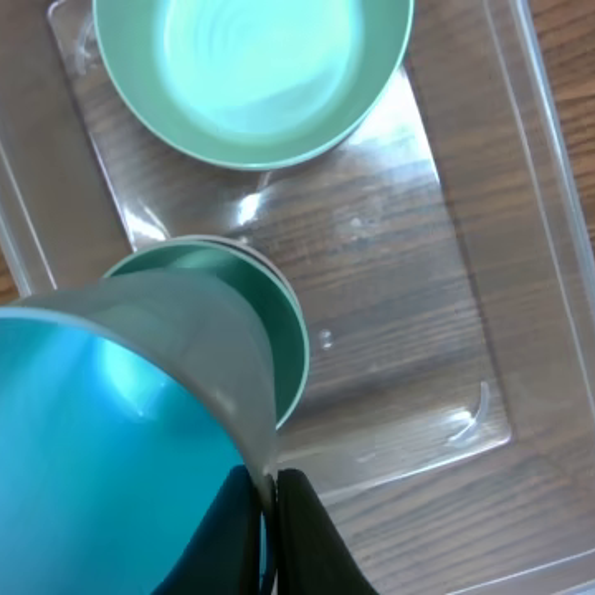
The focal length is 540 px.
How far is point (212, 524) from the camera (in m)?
0.071
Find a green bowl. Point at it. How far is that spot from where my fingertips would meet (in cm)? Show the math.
Where the fingertips would meet: at (266, 489), depth ≈ 9.5 cm
Green bowl: at (253, 76), depth ≈ 24.6 cm
Ahead = object depth - fingertip depth = 24.6 - 9.5 = 15.1 cm
Right of the fingertips ≈ -0.7 cm
Down from the fingertips ≈ -13.6 cm
Distance = √(ahead² + right² + down²) = √(15.1² + (-0.7)² + (-13.6)²) = 20.3 cm
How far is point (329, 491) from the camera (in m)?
0.298
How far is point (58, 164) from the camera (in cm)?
27.5
